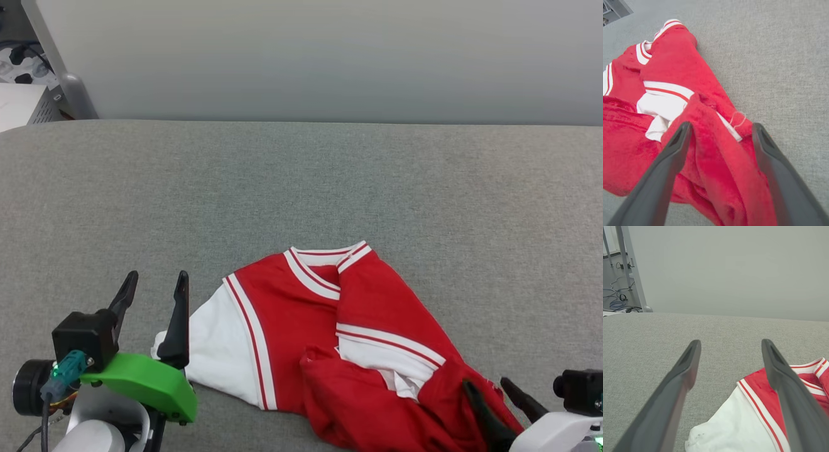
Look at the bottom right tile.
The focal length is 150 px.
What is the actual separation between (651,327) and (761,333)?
28.5 centimetres

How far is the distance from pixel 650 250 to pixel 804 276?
607mm

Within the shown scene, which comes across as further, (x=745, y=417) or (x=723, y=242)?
(x=723, y=242)

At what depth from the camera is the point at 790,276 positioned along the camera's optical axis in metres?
0.573

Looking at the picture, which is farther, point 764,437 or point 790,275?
point 790,275

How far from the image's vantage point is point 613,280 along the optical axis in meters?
1.768

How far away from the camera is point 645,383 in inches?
10.48

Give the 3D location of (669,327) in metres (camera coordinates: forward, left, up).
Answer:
(0.402, 0.119, 0.032)

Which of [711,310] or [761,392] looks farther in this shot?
[711,310]

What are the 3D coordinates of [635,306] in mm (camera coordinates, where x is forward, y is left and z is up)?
(1161, 601, 241)

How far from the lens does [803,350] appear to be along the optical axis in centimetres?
33.6

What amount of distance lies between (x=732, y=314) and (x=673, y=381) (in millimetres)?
660

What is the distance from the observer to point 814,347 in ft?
1.142

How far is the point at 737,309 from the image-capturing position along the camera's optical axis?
0.693 meters

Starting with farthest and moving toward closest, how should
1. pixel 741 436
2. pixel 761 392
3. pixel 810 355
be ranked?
1. pixel 810 355
2. pixel 761 392
3. pixel 741 436

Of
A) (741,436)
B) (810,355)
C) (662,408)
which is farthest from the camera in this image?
(810,355)

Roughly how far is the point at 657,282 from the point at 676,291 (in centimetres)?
8.6

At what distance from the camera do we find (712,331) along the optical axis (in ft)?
1.278

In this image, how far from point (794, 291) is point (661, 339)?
0.552 metres

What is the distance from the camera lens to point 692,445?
195 mm

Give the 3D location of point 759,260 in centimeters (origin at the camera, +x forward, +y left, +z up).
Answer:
(55.3, -16.3, 29.5)

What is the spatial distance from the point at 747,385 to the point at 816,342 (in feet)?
0.772

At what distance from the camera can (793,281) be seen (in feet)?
1.910
